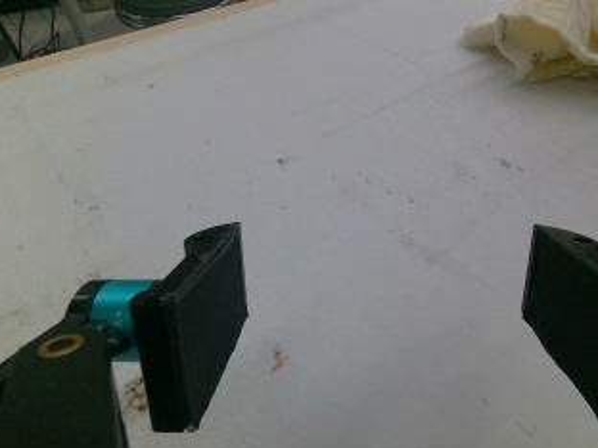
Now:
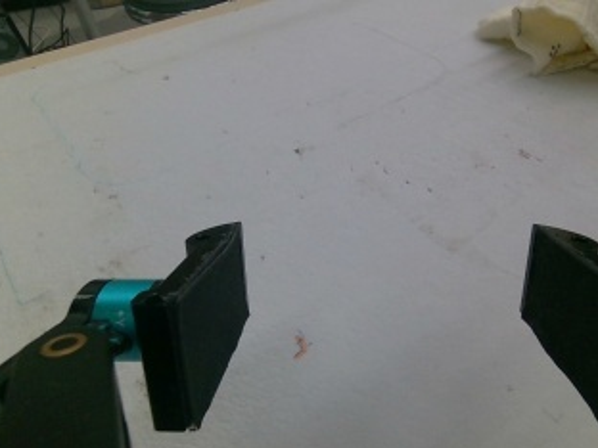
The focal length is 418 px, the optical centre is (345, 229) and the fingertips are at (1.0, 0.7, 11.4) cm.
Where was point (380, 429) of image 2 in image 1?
[355, 444]
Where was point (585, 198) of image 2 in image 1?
[565, 208]
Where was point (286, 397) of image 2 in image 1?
[262, 412]
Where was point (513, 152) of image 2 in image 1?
[495, 162]
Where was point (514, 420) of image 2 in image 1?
[488, 433]
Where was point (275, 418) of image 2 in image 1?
[250, 433]
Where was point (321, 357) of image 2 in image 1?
[297, 370]
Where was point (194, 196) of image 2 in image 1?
[176, 207]
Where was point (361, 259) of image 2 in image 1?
[340, 271]
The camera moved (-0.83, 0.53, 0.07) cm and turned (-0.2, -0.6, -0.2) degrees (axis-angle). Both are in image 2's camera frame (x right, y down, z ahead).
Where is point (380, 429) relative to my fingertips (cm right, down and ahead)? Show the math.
In image 1: (355, 444)
Lens distortion: small
Corrected for the turn = (355, 444) rotated by (0.2, 0.6, 0.2) degrees = (359, 442)
Disparity in x = 359 − 380 = -21 px
Pixels from centre = 359 − 345 = 14 px
Depth = (focal length × move right − pixels from centre × move ahead) / disparity = (418 × (-0.83) − 14 × 0.07) / (-21) = (-346.94 − 0.98) / (-21) = -347.92 / (-21) = 16.6 cm
Right of the camera = (x − centre x) × depth / focal length = (380 − 345) × 16.6 / 418 = 1.4 cm
Down from the camera = (y − centre y) × depth / focal length = (429 − 229) × 16.6 / 418 = 7.9 cm
From the fingertips = (right, down, depth) − fingertips = (1.4, 7.9, 16.6) − (1.0, 0.7, 11.4) = (0.4, 7.2, 5.2) cm
Would closing now pinch that exact spot? no
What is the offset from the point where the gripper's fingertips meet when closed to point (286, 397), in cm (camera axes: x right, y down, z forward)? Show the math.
In image 1: (262, 412)
Lens distortion: small
Corrected for the turn = (262, 412) rotated by (0.2, 0.6, 0.2) degrees = (266, 410)
Disparity in x = 266 − 286 = -20 px
Pixels from centre = 266 − 345 = -79 px
Depth = (focal length × move right − pixels from centre × move ahead) / disparity = (418 × (-0.83) − (-79) × 0.07) / (-20) = (-346.94 − (-5.53)) / (-20) = -341.41 / (-20) = 17.1 cm
Right of the camera = (x − centre x) × depth / focal length = (286 − 345) × 17.1 / 418 = -2.4 cm
Down from the camera = (y − centre y) × depth / focal length = (397 − 229) × 17.1 / 418 = 6.9 cm
From the fingertips = (right, down, depth) − fingertips = (-2.4, 6.9, 17.1) − (1.0, 0.7, 11.4) = (-3.4, 6.2, 5.7) cm
Would closing now pinch that exact spot? no
